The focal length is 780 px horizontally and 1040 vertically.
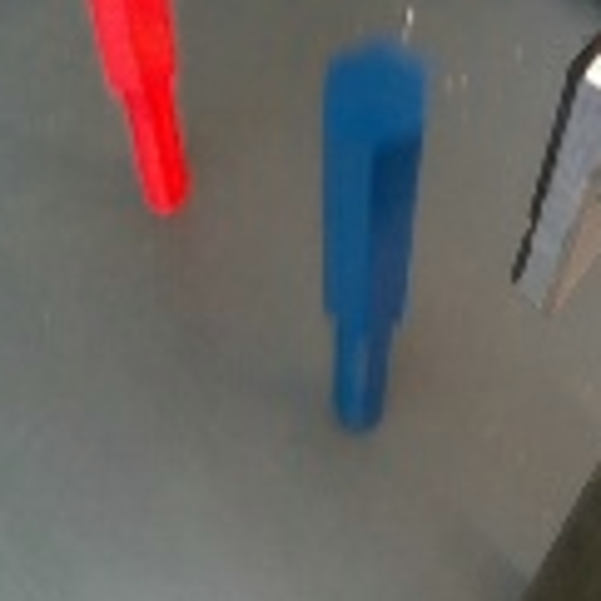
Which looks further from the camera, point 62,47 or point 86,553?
point 62,47

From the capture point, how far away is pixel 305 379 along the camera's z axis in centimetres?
23.9

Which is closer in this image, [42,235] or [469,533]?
[469,533]

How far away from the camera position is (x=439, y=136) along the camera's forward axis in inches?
10.91

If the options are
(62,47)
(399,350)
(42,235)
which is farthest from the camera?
(62,47)

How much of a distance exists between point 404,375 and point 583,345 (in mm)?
57

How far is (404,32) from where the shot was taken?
29.9cm

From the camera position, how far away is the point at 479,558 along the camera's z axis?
21.6 cm

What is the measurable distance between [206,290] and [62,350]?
47 mm

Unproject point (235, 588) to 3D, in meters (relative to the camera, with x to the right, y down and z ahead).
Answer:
(-0.017, 0.058, 0.214)

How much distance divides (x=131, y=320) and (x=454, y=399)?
103 mm

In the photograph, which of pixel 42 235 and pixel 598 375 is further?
pixel 42 235

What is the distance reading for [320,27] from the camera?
11.87 inches

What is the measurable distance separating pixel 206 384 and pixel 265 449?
0.081ft

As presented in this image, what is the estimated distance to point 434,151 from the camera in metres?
0.275

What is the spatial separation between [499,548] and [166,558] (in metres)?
0.092

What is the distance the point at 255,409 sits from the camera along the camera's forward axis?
0.774 ft

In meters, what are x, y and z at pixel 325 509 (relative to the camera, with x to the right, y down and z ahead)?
(0.007, 0.044, 0.223)

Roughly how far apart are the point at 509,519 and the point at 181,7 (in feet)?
0.633

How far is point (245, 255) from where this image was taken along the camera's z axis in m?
0.259

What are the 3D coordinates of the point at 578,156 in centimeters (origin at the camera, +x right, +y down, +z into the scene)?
(4.1, -1.6, 11.3)

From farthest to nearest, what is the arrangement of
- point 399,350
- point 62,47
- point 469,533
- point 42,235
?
point 62,47
point 42,235
point 399,350
point 469,533

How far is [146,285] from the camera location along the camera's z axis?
255 mm
